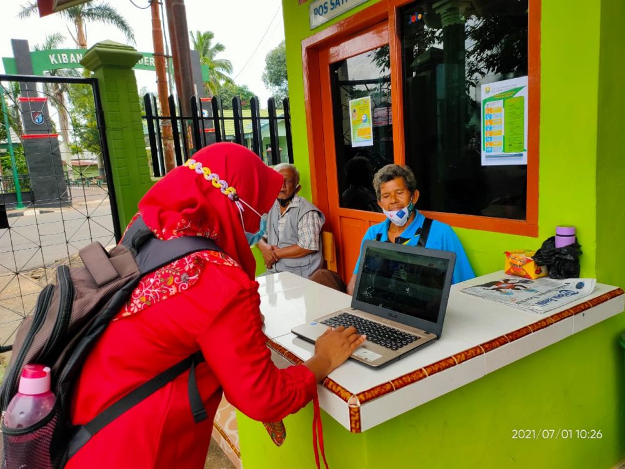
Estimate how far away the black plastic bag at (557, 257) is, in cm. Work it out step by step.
Edges: (532, 257), (580, 257)
True span ≈ 22.7 cm
Apparent span = 580 - 532 = 48 px
Focal length ≈ 450 px
Distance from the camera = focal length * true span / apparent span = 450 * 22.7 / 48 = 212.8 cm
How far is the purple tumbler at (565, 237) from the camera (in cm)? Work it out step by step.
Edges: (564, 225), (564, 247)
True span ≈ 10.2 cm
Apparent span = 247 - 225 = 22 px
Distance from the camera = focal length * true span / apparent span = 450 * 10.2 / 22 = 208.6 cm
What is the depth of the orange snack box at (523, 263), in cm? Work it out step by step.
Edges: (504, 267), (546, 267)
True span ≈ 20.8 cm
Apparent span = 546 - 504 = 42 px
Distance from the camera = focal length * true span / apparent span = 450 * 20.8 / 42 = 222.9 cm
